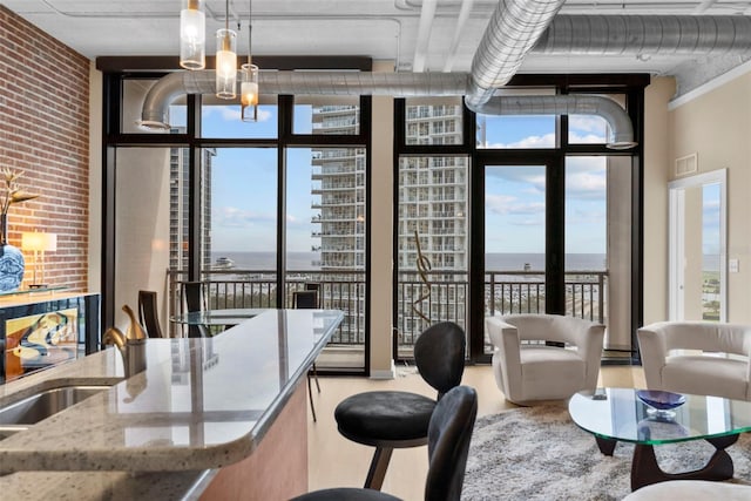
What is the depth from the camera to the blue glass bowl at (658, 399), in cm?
322.5
